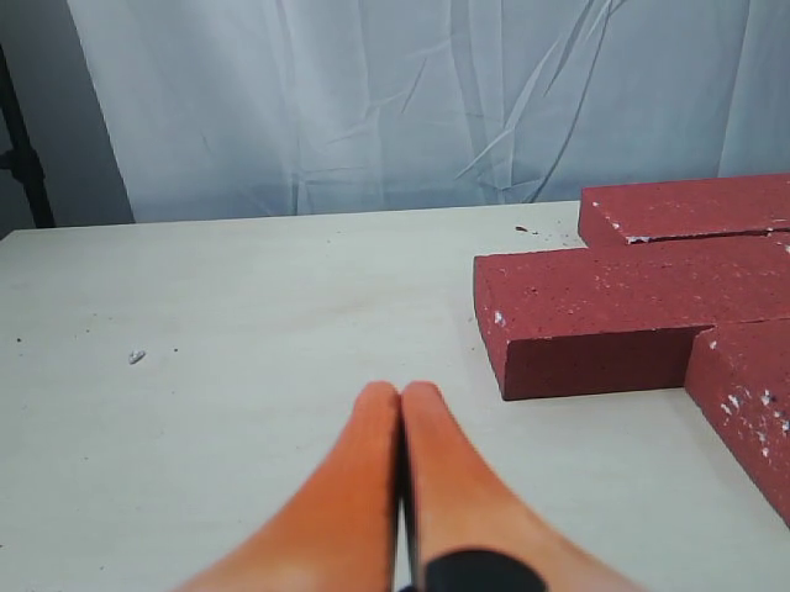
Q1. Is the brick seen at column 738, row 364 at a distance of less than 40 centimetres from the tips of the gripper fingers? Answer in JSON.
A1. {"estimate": true}

